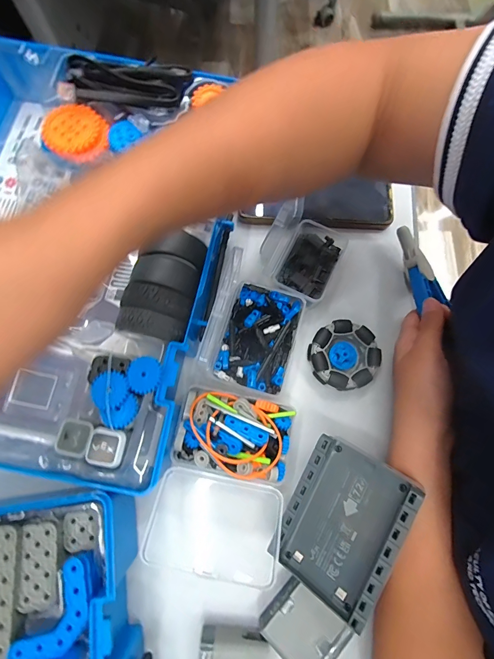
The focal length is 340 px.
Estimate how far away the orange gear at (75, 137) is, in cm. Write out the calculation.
Edges: (40, 133), (108, 133)
Physical size: about 6.1 cm
Size in the image = 108 - 40 = 68 px
Distance = focal length * physical size / size in the image = 340 * 6.1 / 68 = 30.5 cm
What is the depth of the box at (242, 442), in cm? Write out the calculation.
Edges: (180, 425), (289, 446)
Physical size: about 9.4 cm
Size in the image = sqrt((289 - 180)^2 + (446 - 425)^2) = 111 px
Distance = focal length * physical size / size in the image = 340 * 9.4 / 111 = 28.8 cm
